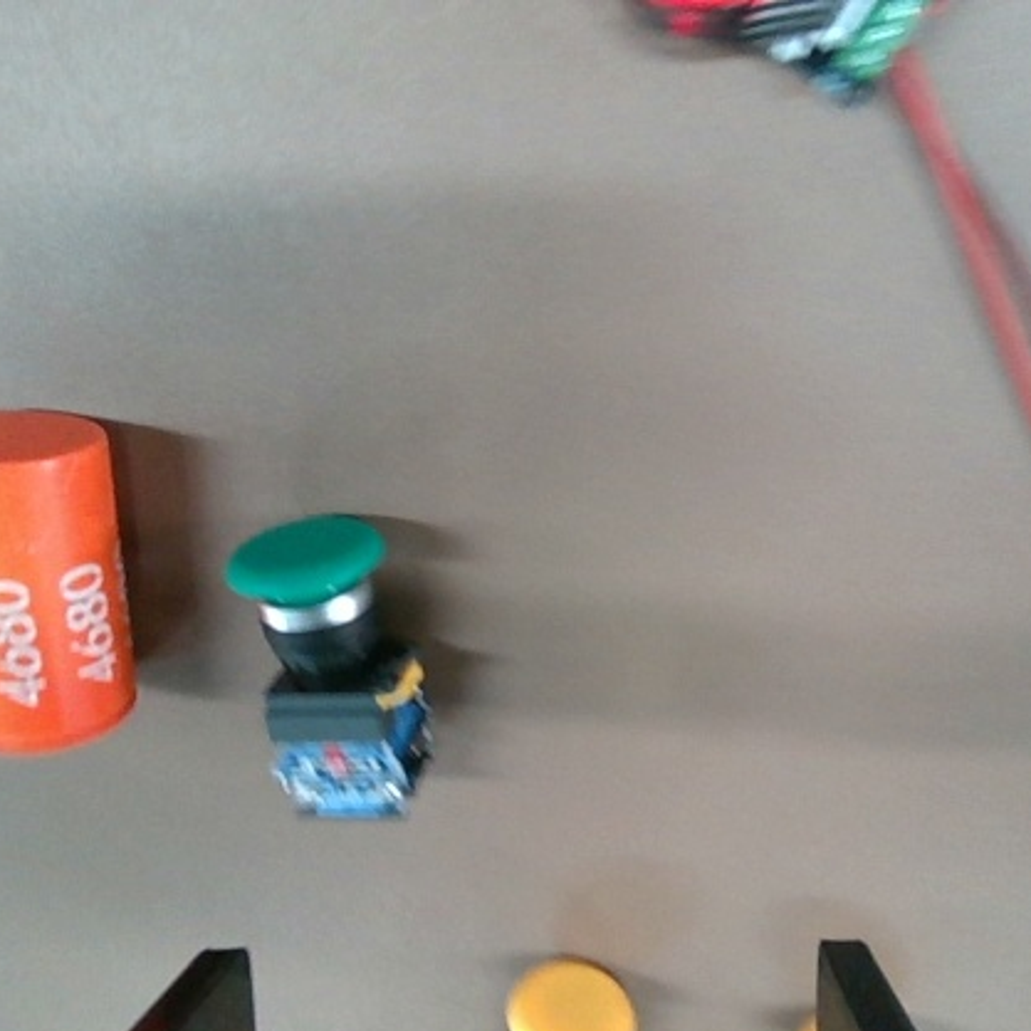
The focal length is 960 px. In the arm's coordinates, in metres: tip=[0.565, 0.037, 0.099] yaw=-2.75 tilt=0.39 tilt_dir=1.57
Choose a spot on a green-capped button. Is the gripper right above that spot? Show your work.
Green-capped button: pixel (300, 562)
Where the gripper would land: (623, 662)
Offset right in the image ≈ -0.076 m
Offset up in the image ≈ 0.036 m
Image right, in the arm's axes = (cos(yaw), sin(yaw)) = (cos(-2.75), sin(-2.75)) = (-0.924, -0.382)
Image up, in the arm's axes = (-sin(yaw), cos(yaw)) = (0.382, -0.924)
Move = offset right × image right + offset up × image up = -0.076 × (-0.924, -0.382) + 0.036 × (0.382, -0.924) = (0.084, -0.004) m
Target = tip + move = (0.565, 0.037) + (0.084, -0.004) = (0.649, 0.033) m
Distance to move = √(0.084² + (-0.004)²) = 0.084 m
Lined up (within 0.02 m)? 0.084 ≥ 0.02, so no
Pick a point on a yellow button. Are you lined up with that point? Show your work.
Yellow button: pixel (569, 1012)
Where the gripper would land: (623, 662)
Offset right in the image ≈ -0.014 m
Offset up in the image ≈ -0.113 m
Image right, in the arm's axes = (cos(yaw), sin(yaw)) = (cos(-2.75), sin(-2.75)) = (-0.924, -0.382)
Image up, in the arm's axes = (-sin(yaw), cos(yaw)) = (0.382, -0.924)
Move = offset right × image right + offset up × image up = -0.014 × (-0.924, -0.382) + (-0.113) × (0.382, -0.924) = (-0.030, 0.110) m
Target = tip + move = (0.565, 0.037) + (-0.030, 0.110) = (0.535, 0.147) m
Distance to move = √((-0.030)² + 0.110²) = 0.114 m
Lined up (within 0.02 m)? 0.114 ≥ 0.02, so no
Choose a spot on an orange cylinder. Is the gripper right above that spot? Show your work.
Orange cylinder: pixel (8, 493)
Where the gripper would land: (623, 662)
Offset right in the image ≈ -0.140 m
Offset up in the image ≈ 0.057 m
Image right, in the arm's axes = (cos(yaw), sin(yaw)) = (cos(-2.75), sin(-2.75)) = (-0.924, -0.382)
Image up, in the arm's axes = (-sin(yaw), cos(yaw)) = (0.382, -0.924)
Move = offset right × image right + offset up × image up = -0.140 × (-0.924, -0.382) + 0.057 × (0.382, -0.924) = (0.151, 0.001) m
Target = tip + move = (0.565, 0.037) + (0.151, 0.001) = (0.716, 0.038) m
Distance to move = √(0.151² + 0.001²) = 0.151 m
Lined up (within 0.02 m)? 0.151 ≥ 0.02, so no
